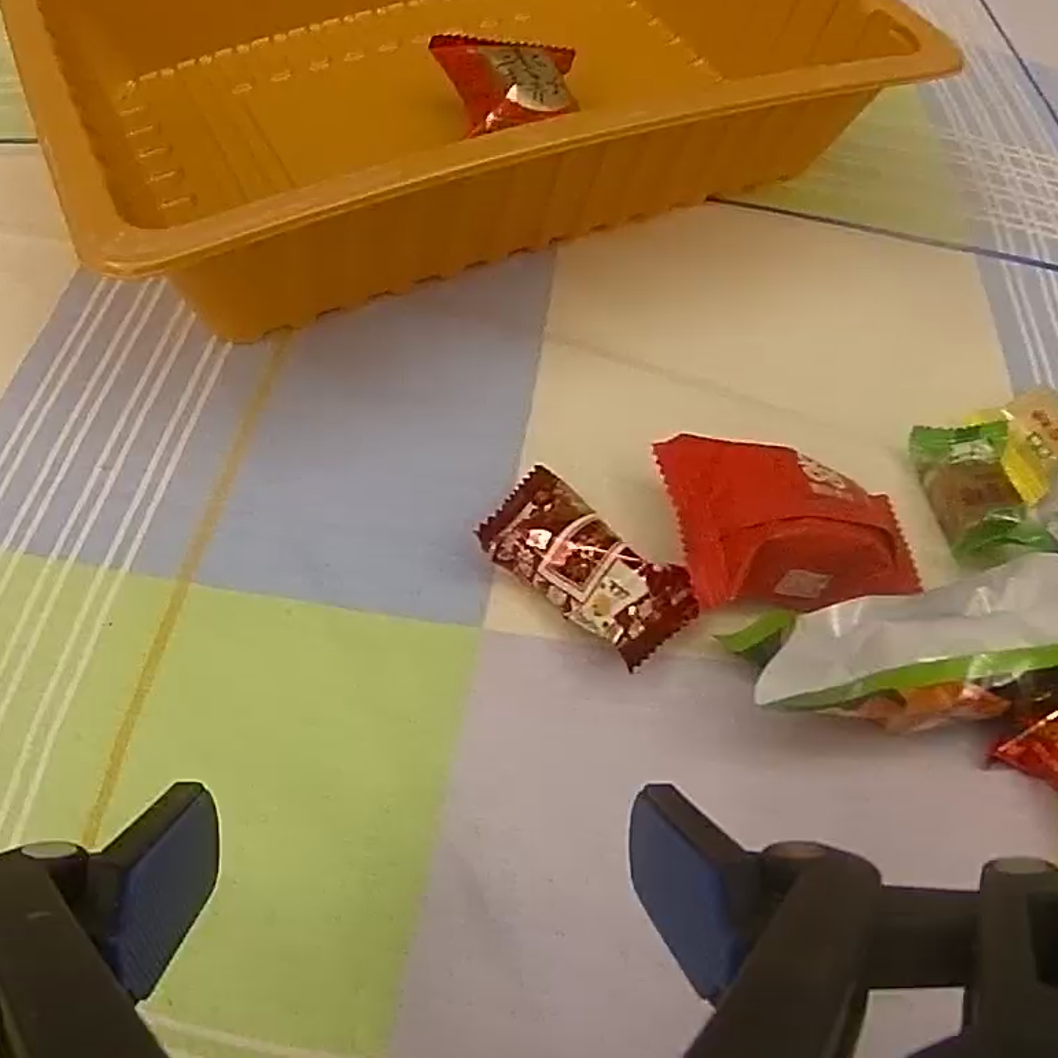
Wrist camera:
Hit the orange plastic tray at column 243, row 103 from its left side, as seen in the image: would it move toward the picture's middle?
1: no
2: yes
=> 2: yes
Which one is the better candidate to cover up the other by being placed over it, the dark red foil candy at column 548, row 537 or the orange plastic tray at column 243, row 103?
1: the orange plastic tray
2: the dark red foil candy
=> 1: the orange plastic tray
Which one would leave less free room on a small plate if set down on it, the dark red foil candy at column 548, row 537 or the orange plastic tray at column 243, row 103?
1: the dark red foil candy
2: the orange plastic tray
=> 2: the orange plastic tray
